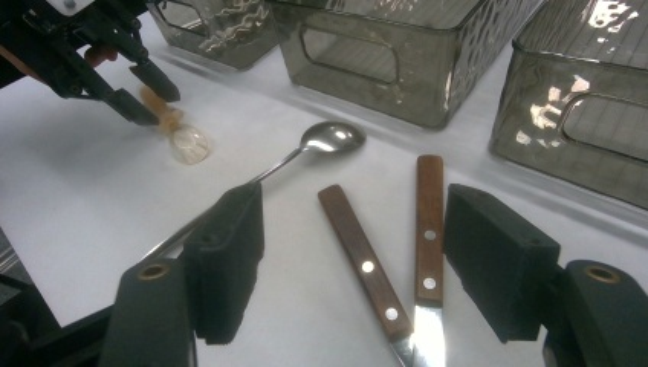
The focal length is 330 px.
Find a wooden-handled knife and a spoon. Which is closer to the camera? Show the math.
Wooden-handled knife: pixel (366, 263), depth ≈ 17.6 cm
Spoon: pixel (332, 136), depth ≈ 24.2 cm
Comparison: 17.6 < 24.2
Answer: wooden-handled knife
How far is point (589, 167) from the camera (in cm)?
17.9
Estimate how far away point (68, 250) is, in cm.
23.1
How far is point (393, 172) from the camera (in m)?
0.22
